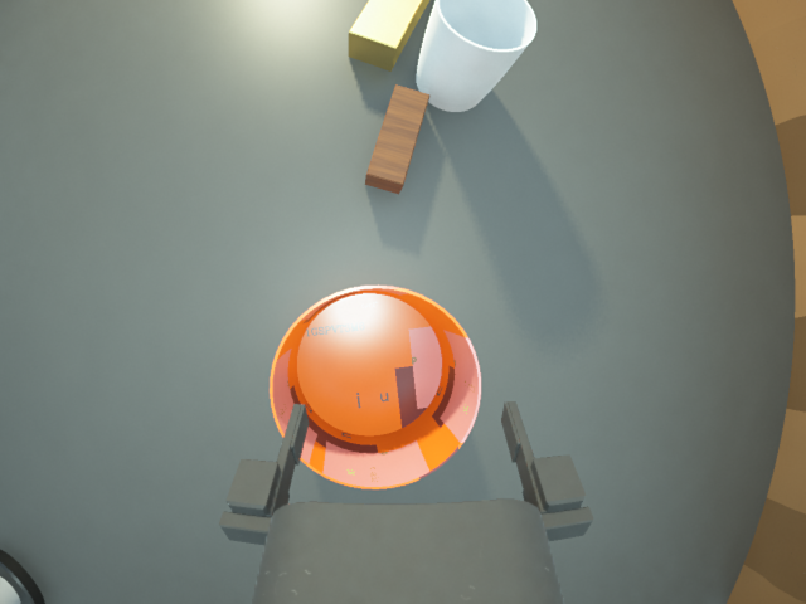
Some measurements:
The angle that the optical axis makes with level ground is 82 deg.
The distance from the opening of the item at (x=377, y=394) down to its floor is 65 mm.
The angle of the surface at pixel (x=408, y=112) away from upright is 90 deg.
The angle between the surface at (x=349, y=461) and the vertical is 2 deg.
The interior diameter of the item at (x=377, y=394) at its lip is 98 mm.
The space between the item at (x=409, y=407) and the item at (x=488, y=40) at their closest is 125 mm.
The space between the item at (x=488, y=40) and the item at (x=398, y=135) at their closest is 5 mm.
